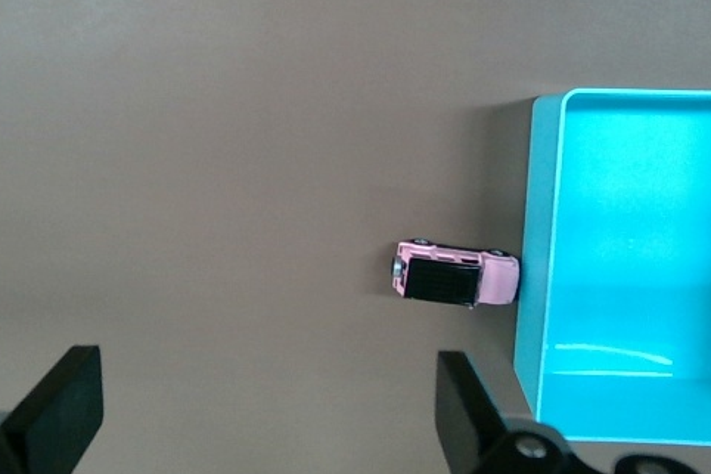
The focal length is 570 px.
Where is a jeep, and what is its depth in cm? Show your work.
Pixel: (455, 275)
Opposite edges: (391, 266), (518, 283)
Span in the image = √((518 - 391)² + (283 - 266)²) = 128 px
Physical span ≈ 13.1 cm
Depth = focal length × physical span / span in the image = 570 × 13.1 / 128 = 58.3 cm
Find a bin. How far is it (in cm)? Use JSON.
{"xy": [545, 282], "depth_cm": 51.9}
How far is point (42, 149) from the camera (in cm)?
60.0
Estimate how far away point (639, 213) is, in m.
0.588
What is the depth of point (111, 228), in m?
0.609
